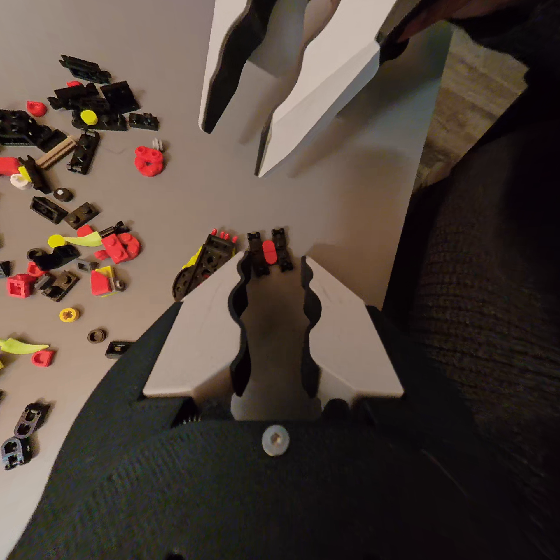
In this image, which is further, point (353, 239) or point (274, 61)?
point (353, 239)

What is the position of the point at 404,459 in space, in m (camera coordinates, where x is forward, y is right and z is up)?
(0.047, 0.025, -0.036)

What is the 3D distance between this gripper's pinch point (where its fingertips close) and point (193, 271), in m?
0.054

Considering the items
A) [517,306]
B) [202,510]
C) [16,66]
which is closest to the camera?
[202,510]

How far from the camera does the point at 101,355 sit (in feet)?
0.425

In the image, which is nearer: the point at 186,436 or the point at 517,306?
the point at 186,436

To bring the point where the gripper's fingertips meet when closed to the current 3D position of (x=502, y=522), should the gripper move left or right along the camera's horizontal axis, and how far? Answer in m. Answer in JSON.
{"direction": "right", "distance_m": 0.040}

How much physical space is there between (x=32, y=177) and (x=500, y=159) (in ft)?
0.953

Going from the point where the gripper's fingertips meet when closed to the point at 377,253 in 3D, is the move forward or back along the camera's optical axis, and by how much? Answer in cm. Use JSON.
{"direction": "forward", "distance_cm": 2.1}

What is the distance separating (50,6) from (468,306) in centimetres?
31.8

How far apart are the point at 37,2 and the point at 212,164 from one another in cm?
15.1

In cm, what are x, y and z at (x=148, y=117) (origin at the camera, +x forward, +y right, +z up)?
(14.8, -8.3, 10.2)

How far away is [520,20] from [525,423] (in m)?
0.233

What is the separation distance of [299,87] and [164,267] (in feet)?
0.380

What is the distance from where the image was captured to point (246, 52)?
0.362ft

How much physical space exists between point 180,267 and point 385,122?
198 mm

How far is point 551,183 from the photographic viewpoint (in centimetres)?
13.3

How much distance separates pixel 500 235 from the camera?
0.136 m

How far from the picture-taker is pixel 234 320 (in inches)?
3.39

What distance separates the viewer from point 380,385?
65mm

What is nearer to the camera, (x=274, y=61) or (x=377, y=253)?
(x=274, y=61)

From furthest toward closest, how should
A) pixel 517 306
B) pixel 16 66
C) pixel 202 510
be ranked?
1. pixel 16 66
2. pixel 517 306
3. pixel 202 510

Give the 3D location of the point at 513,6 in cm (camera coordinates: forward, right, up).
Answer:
(13.9, 13.8, 16.2)

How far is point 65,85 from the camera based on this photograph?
148 mm

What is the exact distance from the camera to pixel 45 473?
11.7cm

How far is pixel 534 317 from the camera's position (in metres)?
0.112

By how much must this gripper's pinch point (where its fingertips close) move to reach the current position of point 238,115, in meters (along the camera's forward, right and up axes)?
(0.016, -0.030, 0.104)
